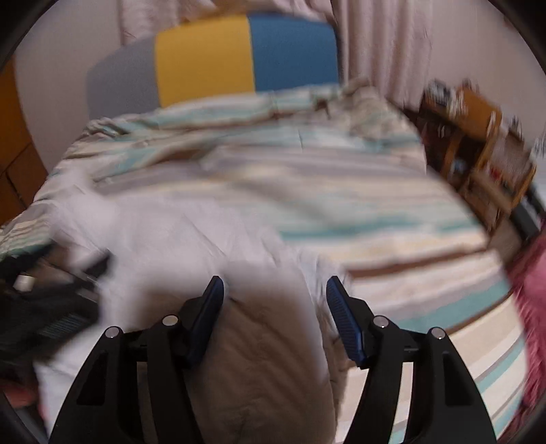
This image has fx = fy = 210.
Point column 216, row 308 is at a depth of 0.097 m.
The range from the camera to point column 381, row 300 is 0.173 m.
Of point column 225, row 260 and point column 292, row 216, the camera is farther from point column 292, row 216.
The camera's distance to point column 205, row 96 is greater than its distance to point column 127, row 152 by 0.269 m.
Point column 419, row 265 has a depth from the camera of 0.190 m.
